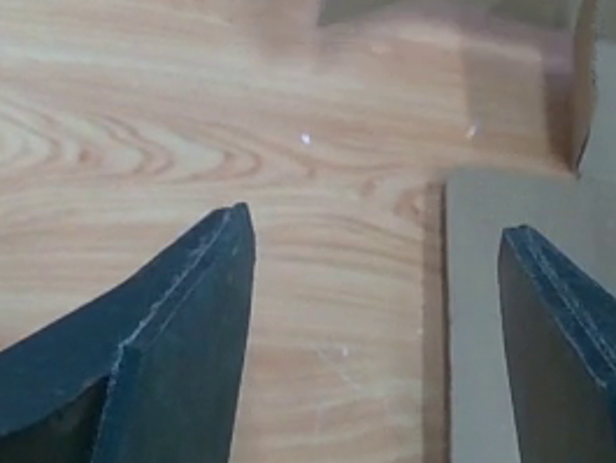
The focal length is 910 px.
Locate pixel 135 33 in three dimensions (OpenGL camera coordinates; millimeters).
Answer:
(-62, 71, -326)

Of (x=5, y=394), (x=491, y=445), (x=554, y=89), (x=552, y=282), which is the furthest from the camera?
(x=554, y=89)

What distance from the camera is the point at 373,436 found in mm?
271

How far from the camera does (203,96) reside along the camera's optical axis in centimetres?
31.8

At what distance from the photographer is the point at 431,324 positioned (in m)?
0.29

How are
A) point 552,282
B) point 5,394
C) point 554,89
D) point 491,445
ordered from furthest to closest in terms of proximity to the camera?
point 554,89 > point 491,445 > point 552,282 > point 5,394

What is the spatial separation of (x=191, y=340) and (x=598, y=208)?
25.4 centimetres

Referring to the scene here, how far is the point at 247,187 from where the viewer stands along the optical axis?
303 millimetres

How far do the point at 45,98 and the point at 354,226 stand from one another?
0.11 metres

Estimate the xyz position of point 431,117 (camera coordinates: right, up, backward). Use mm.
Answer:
(46, 43, -335)

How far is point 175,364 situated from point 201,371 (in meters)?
0.01

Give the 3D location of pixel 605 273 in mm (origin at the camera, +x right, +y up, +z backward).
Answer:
(105, -15, -316)

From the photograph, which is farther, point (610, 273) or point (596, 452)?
point (610, 273)

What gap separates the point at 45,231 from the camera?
281 millimetres

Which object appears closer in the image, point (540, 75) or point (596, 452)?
point (596, 452)

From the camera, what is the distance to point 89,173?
0.29 meters

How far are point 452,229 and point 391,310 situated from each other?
4.0cm

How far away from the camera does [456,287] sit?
301mm

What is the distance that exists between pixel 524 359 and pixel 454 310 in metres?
0.17

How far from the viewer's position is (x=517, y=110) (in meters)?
0.35

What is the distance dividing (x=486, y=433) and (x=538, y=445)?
17.0 cm

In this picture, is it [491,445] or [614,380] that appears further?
[491,445]

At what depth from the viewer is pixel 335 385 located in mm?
276
